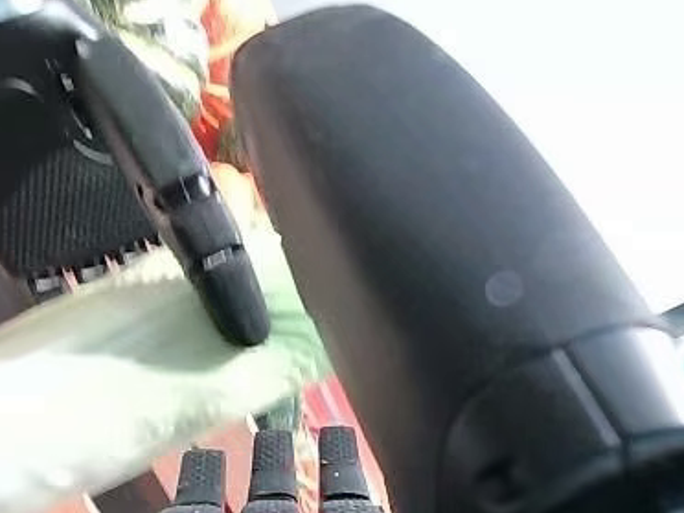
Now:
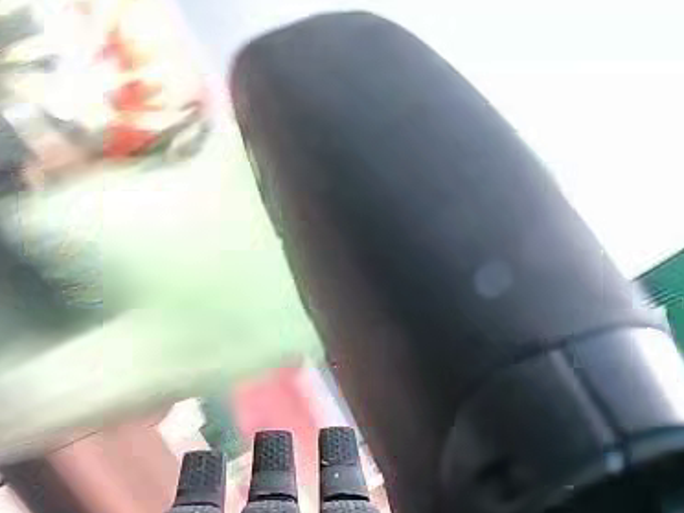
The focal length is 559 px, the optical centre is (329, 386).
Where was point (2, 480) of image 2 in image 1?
hidden
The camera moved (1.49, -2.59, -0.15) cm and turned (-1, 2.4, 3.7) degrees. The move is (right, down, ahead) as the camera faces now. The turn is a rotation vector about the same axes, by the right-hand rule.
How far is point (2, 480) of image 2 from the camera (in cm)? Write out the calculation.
In image 1: hidden, so can't triangulate
Depth by eye ≈ 48.8 cm
